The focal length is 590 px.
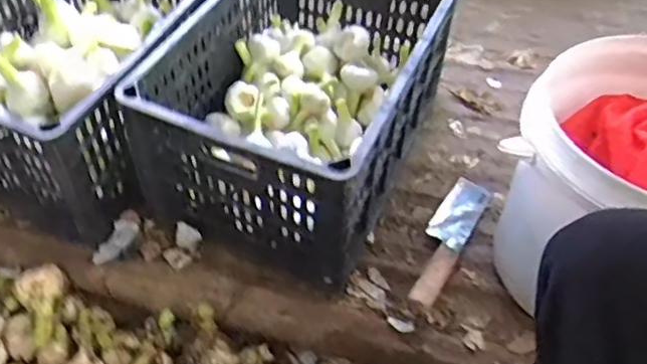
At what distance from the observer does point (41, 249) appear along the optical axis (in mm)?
795

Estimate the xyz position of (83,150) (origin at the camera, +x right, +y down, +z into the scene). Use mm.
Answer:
(-304, -40, 712)

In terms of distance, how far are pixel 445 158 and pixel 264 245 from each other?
37.1cm

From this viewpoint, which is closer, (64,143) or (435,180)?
(64,143)

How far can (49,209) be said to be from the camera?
0.788m

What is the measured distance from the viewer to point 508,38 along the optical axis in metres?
1.379

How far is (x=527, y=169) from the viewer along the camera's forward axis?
676 mm

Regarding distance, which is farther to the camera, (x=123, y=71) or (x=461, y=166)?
(x=461, y=166)

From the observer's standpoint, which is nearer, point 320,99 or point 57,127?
point 57,127

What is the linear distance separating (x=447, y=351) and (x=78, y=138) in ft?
1.710

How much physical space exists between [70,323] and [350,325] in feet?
1.228

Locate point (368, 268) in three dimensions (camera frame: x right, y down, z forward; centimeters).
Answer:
(5.7, 11.8, 82.8)

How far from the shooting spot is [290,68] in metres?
0.934

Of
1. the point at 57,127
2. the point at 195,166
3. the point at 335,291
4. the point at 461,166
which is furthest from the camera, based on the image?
the point at 461,166

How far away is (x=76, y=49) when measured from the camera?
2.659ft

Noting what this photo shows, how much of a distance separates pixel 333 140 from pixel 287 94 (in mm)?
100

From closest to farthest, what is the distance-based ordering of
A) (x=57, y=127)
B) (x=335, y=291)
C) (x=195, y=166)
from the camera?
1. (x=57, y=127)
2. (x=195, y=166)
3. (x=335, y=291)

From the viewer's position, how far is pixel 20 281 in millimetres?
754

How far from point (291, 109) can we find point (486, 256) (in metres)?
0.354

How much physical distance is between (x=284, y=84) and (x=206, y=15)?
0.554 ft

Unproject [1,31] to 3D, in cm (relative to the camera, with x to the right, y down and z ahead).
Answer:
(-51.5, -23.9, 87.1)

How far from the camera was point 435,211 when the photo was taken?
0.921 meters

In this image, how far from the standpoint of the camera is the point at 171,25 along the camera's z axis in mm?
807
